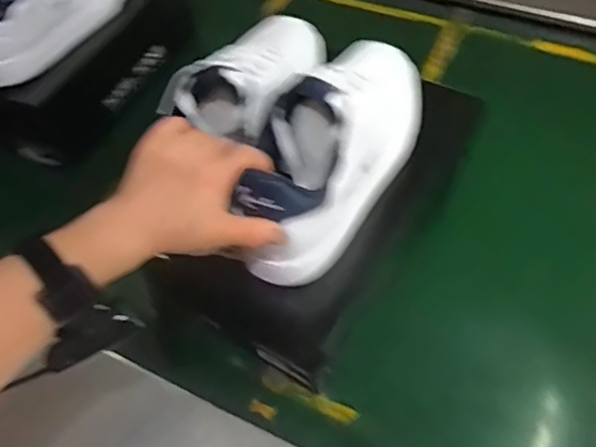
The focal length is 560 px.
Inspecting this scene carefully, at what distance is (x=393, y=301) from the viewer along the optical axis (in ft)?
2.00

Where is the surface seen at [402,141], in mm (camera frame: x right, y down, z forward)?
(103, -81, 549)

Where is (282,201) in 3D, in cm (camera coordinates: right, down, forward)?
(-1.2, -1.7, 42.4)

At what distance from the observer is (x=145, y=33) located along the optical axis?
0.78m

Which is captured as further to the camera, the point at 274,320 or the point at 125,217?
the point at 274,320

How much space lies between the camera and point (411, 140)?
56.4 centimetres

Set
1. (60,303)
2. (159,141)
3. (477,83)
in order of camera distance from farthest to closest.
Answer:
(477,83) → (159,141) → (60,303)

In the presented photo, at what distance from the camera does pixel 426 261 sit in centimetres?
62.1

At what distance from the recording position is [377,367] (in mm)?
584

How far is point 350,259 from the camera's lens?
0.61 m

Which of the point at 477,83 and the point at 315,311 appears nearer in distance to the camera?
the point at 315,311

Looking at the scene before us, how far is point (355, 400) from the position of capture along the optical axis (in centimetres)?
56.9

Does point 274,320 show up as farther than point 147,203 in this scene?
Yes

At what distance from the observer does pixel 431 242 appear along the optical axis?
2.046ft

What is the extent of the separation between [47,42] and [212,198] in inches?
15.76

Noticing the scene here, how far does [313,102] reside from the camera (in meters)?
0.47

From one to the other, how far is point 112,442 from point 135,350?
17.4 cm

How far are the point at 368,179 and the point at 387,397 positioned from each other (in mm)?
227

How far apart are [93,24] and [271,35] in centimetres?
26.4

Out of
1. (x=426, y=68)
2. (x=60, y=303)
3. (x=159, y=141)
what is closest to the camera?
(x=60, y=303)

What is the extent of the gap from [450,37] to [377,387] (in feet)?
1.89

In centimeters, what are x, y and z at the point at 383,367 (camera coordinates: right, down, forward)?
(8.9, 15.1, 58.4)

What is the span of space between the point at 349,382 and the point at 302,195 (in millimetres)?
243
